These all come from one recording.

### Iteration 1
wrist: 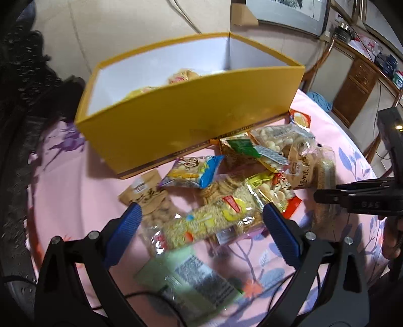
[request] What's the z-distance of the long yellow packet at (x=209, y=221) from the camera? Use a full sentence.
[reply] The picture puts the long yellow packet at (x=209, y=221) at a depth of 13.1 centimetres.
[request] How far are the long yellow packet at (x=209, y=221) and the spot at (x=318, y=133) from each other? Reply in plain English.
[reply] Straight-line distance, the long yellow packet at (x=209, y=221) to the spot at (x=318, y=133): 28.8 centimetres.

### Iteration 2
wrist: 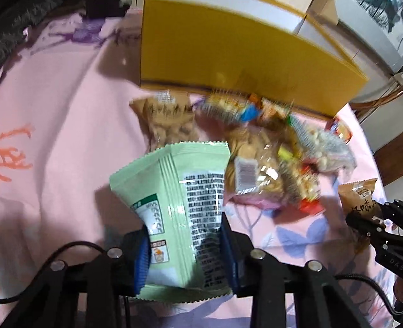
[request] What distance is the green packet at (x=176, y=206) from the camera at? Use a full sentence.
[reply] The green packet at (x=176, y=206) lies at roughly 9.7 centimetres from the camera.
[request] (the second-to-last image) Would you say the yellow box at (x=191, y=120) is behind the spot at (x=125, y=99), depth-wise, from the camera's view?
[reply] yes
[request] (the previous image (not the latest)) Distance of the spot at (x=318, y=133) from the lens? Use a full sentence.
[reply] The spot at (x=318, y=133) lies at roughly 25.0 centimetres from the camera.
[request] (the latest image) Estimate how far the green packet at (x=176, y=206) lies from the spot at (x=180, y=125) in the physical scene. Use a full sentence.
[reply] As the crow flies, the spot at (x=180, y=125) to the green packet at (x=176, y=206) is 10.7 centimetres.
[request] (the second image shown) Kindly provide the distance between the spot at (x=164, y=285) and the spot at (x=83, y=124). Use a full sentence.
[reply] The real-world distance between the spot at (x=164, y=285) and the spot at (x=83, y=124) is approximately 17.2 centimetres.
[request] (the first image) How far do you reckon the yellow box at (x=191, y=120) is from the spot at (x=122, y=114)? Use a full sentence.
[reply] The real-world distance between the yellow box at (x=191, y=120) and the spot at (x=122, y=114) is approximately 8.1 centimetres.
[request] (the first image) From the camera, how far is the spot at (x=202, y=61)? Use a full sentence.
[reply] Looking through the camera, the spot at (x=202, y=61) is about 33.4 centimetres away.
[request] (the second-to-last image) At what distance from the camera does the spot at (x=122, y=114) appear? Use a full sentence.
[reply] The estimated depth of the spot at (x=122, y=114) from the camera is 13.1 centimetres.
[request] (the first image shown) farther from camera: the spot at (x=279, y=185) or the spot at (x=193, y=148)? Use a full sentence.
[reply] Ranking the spot at (x=279, y=185) and the spot at (x=193, y=148) by depth, the farther comes out as the spot at (x=193, y=148).
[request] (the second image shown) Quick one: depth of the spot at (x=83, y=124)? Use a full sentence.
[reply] As far as I can tell, the spot at (x=83, y=124) is 17.3 centimetres from the camera.
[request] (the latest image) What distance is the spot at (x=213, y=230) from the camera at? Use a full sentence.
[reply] The distance between the camera and the spot at (x=213, y=230) comes out to 9.9 centimetres.
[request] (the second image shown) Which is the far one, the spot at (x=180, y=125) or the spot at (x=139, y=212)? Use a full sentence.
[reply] Looking at the spot at (x=180, y=125) and the spot at (x=139, y=212), the one further back is the spot at (x=180, y=125).
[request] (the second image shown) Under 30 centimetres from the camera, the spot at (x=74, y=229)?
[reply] yes
